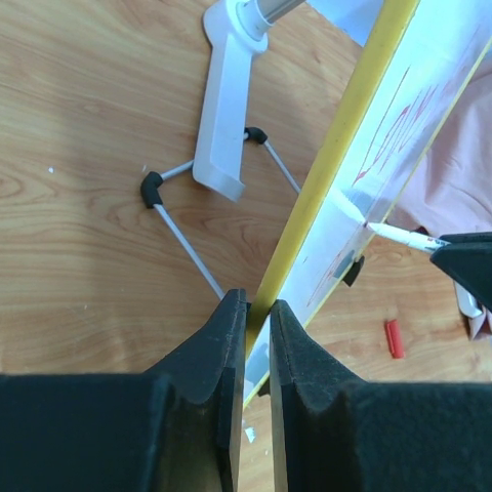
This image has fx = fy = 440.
### Suppose the white marker seen at 419,241 gets flicked horizontally so it crosses the whole picture before leaving. Does it go left or right?
left

### Someone sharing the camera's viewpoint is told to glance toward the white marker seen at 419,241. With 12 o'clock straight ahead, should they glance nearer 3 o'clock or 9 o'clock?
3 o'clock

